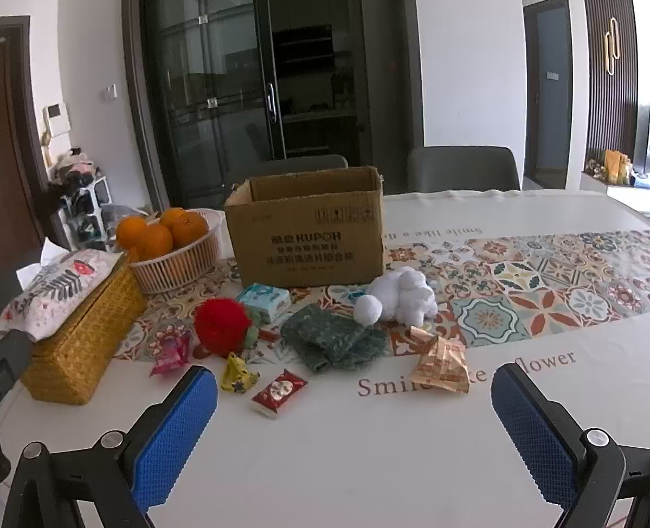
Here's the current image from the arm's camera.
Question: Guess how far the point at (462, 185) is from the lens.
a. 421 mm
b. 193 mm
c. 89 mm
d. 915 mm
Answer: d

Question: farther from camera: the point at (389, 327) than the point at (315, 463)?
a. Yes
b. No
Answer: a

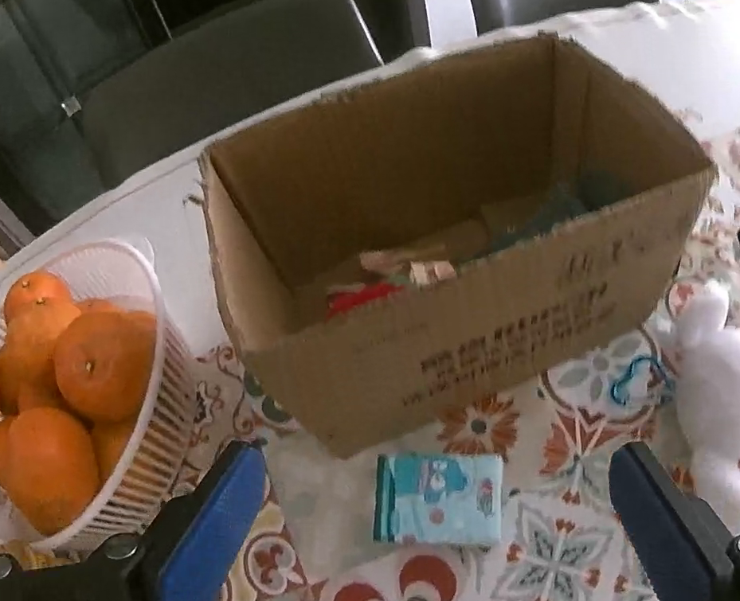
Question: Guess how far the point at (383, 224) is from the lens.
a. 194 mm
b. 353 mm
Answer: b

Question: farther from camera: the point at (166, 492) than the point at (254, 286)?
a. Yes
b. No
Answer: a

